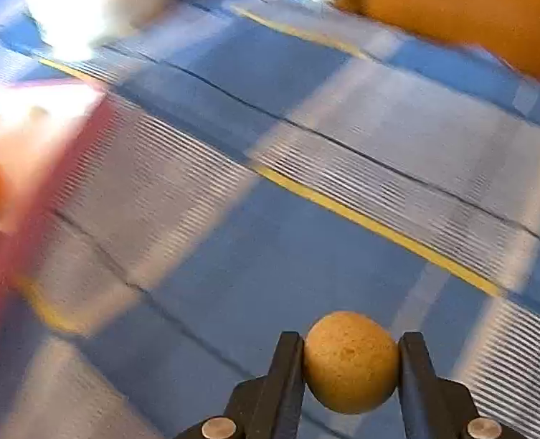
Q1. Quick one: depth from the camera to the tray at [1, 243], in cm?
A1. 24.9 centimeters, roughly.

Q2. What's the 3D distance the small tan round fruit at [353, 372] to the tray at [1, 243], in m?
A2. 0.246 meters or so.

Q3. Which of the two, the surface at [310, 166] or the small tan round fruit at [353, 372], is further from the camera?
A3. The surface at [310, 166], it's more distant.

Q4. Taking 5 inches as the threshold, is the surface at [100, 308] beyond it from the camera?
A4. Yes

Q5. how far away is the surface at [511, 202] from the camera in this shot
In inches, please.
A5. 10.0 inches from the camera.

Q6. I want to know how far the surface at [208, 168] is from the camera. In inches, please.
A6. 11.9 inches or so.

